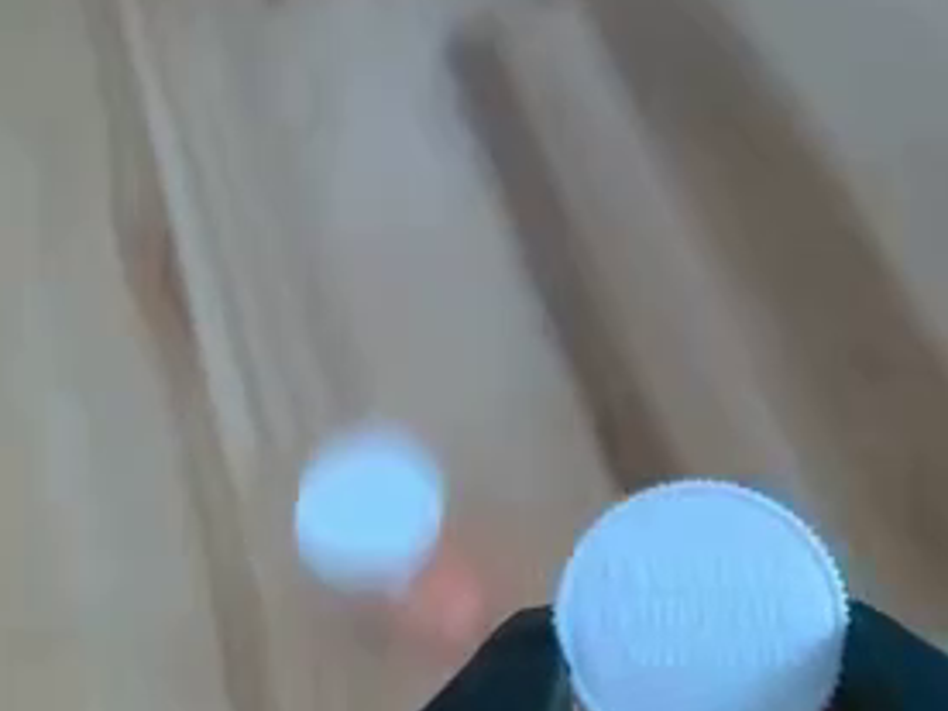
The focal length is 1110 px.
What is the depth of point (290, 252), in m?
0.30
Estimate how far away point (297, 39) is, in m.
0.34
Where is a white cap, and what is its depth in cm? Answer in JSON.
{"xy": [698, 616], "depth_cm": 9.7}
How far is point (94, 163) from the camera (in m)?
0.32
